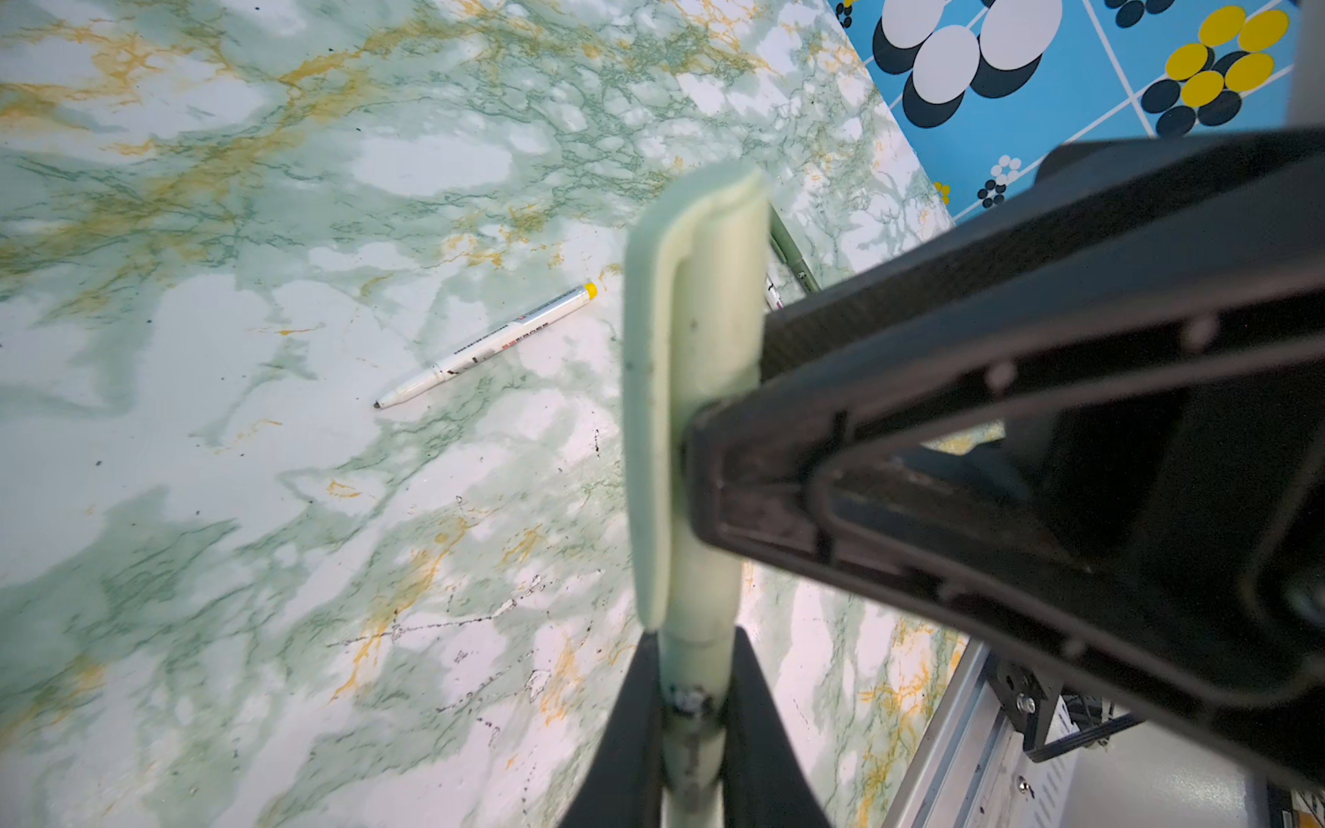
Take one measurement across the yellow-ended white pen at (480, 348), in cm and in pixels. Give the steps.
Physical size ≈ 13.0 cm
Edge pixels: (374, 406), (596, 287)
Size in pixels = √((596 − 374)² + (406 − 287)²) = 252 px
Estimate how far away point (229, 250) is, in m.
0.20
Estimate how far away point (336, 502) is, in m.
0.20
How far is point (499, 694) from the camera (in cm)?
20.6
